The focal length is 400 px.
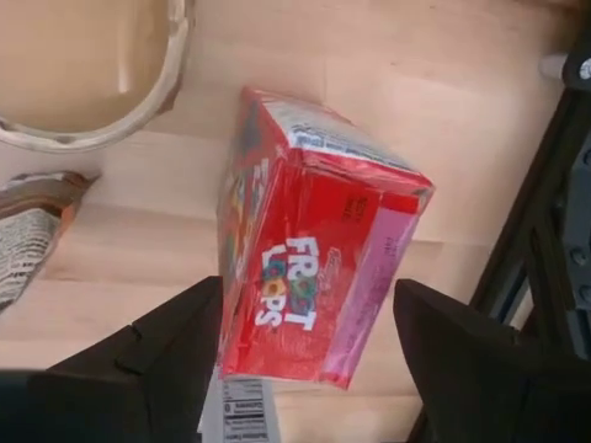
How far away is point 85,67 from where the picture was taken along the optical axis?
17.9 cm

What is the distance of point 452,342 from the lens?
3.04 inches

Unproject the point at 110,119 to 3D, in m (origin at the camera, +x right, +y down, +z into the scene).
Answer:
(-0.043, -0.023, 0.090)

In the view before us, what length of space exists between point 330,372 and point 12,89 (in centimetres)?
10.9

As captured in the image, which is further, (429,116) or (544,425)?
(429,116)

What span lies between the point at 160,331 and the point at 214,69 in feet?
0.497

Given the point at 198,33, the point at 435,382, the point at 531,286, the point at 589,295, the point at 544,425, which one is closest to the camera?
the point at 544,425

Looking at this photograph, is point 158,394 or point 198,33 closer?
point 158,394

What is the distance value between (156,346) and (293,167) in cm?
5.0

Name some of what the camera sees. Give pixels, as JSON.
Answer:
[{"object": "ring", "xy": [165, 74]}]

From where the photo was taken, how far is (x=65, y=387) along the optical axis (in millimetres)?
41

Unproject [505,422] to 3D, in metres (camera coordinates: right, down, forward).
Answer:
(0.033, 0.032, 0.063)

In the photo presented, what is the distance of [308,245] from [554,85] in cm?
20.3

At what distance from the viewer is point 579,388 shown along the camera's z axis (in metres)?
0.054

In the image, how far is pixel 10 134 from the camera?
8.6cm

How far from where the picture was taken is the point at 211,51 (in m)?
0.186

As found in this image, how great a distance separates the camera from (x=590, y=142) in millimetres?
215

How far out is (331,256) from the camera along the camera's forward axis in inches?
4.09
